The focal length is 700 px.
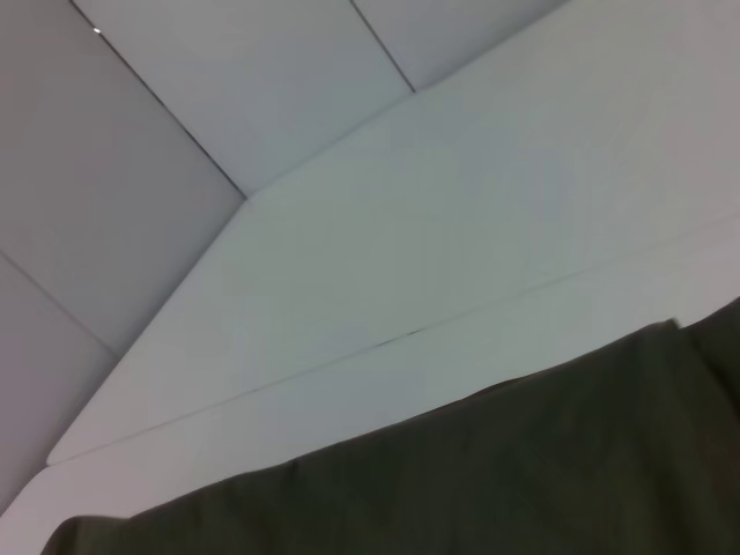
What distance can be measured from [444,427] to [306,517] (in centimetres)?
9.1

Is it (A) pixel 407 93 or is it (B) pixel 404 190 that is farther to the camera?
(A) pixel 407 93

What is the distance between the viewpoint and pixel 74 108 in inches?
42.14

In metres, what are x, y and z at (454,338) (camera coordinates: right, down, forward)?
(0.051, 0.038, 0.454)

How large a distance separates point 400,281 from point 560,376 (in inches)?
9.58

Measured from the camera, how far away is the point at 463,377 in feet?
1.361

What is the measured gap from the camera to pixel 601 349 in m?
0.347

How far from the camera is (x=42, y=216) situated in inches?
38.84

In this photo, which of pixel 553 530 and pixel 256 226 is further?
pixel 256 226

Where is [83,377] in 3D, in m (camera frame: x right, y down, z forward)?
(-0.401, 0.134, 0.968)

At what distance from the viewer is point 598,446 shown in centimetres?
29.6

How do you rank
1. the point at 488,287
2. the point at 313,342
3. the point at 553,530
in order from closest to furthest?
1. the point at 553,530
2. the point at 488,287
3. the point at 313,342

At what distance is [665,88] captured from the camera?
0.525 m

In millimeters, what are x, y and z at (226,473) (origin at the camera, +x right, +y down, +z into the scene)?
(-113, 145, 527)

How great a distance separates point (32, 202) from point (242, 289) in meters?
0.350

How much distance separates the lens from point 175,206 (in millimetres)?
1162

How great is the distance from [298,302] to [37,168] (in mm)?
532

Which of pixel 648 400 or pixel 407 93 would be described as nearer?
pixel 648 400

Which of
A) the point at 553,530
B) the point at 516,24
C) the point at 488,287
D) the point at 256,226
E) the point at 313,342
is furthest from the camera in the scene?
the point at 256,226

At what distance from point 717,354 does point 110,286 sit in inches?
35.88

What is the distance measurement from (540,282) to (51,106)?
2.880ft

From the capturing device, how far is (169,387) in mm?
772

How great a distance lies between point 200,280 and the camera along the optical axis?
41.55 inches
